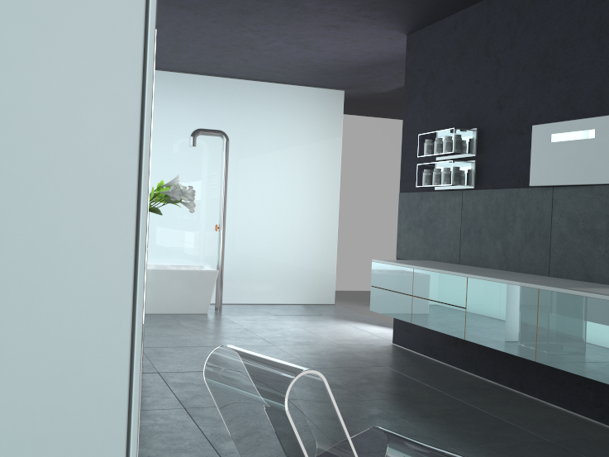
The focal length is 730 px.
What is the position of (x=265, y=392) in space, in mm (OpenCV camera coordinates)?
(-161, 679, 3028)

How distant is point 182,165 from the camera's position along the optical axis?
11923 mm

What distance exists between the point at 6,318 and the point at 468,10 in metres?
7.11

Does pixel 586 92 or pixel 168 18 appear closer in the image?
pixel 586 92

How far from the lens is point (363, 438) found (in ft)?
13.1

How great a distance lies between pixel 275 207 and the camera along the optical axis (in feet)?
41.0

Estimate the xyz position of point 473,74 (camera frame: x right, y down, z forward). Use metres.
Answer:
(1.75, -1.59, 7.58)

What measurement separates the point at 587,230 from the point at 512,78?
1787 mm

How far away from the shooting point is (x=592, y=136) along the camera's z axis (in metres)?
5.85

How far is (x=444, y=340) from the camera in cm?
792

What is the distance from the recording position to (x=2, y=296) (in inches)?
58.0

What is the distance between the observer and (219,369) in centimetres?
331

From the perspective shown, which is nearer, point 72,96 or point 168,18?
point 72,96

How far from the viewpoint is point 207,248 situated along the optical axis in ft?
39.7

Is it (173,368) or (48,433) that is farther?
(173,368)

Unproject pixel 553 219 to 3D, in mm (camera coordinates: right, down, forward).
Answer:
(2133, -78, 6326)

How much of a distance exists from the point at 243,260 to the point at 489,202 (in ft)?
19.4

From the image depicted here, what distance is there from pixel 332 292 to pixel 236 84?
3.95m

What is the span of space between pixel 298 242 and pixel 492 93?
595cm

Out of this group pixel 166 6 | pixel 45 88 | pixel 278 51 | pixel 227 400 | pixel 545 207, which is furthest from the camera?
pixel 278 51

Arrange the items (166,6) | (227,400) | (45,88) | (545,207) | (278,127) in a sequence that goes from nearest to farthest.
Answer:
(45,88)
(227,400)
(545,207)
(166,6)
(278,127)

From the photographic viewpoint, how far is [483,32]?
24.4 feet

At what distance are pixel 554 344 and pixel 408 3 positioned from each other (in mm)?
4091
